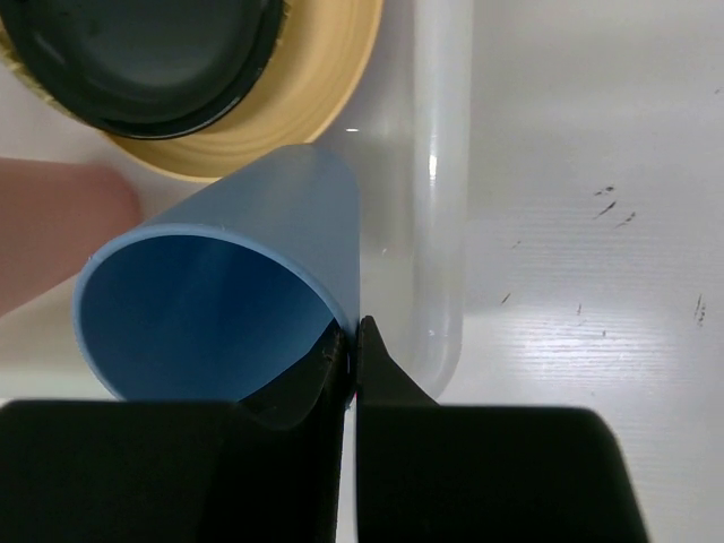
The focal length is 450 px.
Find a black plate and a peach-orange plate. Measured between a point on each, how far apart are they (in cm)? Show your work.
Black plate: at (144, 68), depth ~ 23.3 cm
Peach-orange plate: at (308, 82), depth ~ 23.3 cm
Offset in the image plane ~ 8.7 cm
Depth offset = 23.3 - 23.3 = 0.0 cm
Distance = sqrt(offset in the image plane**2 + depth offset**2) = sqrt(8.7**2 + 0.0**2) = 8.7 cm
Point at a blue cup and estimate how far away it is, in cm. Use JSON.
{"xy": [199, 304], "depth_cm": 18.2}
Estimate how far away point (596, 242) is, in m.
0.27
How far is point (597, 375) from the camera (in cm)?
29.1
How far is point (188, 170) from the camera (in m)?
0.25
